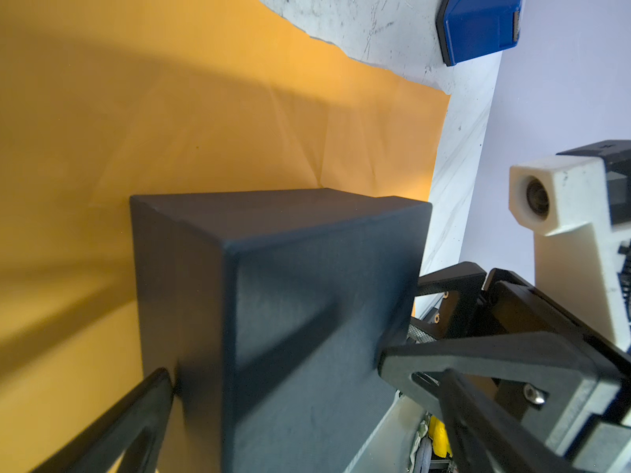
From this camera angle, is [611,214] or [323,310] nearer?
[323,310]

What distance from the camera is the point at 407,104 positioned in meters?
0.261

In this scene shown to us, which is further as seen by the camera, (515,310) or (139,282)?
(515,310)

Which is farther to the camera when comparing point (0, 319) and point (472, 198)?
point (472, 198)

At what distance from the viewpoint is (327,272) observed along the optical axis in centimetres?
9.3

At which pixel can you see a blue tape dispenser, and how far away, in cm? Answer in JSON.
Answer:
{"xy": [477, 28], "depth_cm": 26.1}

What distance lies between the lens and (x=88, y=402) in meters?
0.110

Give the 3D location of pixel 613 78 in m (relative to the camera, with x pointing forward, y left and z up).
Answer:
(0.471, -0.515, 0.256)

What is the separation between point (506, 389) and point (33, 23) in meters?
0.223

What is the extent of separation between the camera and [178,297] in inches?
3.29

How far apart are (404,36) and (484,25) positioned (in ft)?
0.295

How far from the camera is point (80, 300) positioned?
10.0 cm

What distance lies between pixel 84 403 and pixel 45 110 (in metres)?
0.107

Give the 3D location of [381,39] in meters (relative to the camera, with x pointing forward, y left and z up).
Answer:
(0.208, -0.052, 0.144)

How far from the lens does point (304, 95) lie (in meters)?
0.160

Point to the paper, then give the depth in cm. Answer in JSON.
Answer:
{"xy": [182, 122], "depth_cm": 11.2}

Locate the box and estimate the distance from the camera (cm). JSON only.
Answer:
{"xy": [306, 306], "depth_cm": 8.8}

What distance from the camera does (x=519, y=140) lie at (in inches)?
21.67

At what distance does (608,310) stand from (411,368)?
90mm

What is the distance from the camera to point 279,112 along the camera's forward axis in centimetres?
14.9
